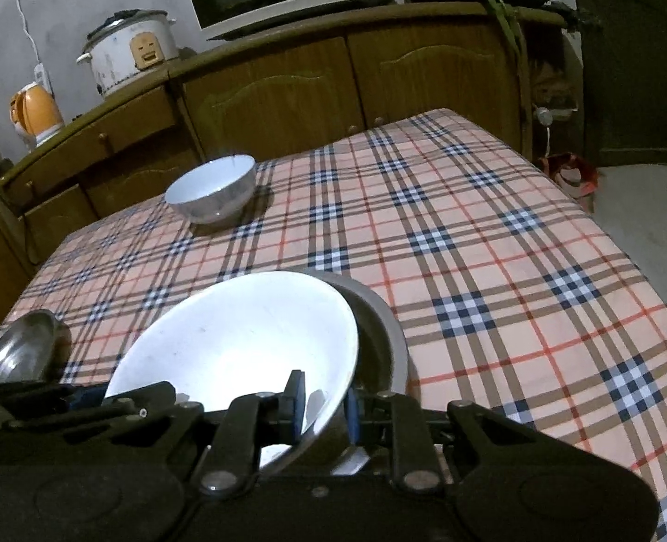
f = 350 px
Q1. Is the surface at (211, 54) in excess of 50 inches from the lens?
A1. No.

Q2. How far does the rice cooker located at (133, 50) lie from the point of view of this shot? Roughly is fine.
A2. 26 inches.

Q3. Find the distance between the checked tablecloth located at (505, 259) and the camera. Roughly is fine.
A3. 11 inches.

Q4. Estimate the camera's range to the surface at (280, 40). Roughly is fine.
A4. 23 inches.

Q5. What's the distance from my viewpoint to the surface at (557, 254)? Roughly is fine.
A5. 10 inches.

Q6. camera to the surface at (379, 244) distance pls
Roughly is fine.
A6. 13 inches.

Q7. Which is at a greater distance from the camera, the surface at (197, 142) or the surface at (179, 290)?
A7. The surface at (197, 142).

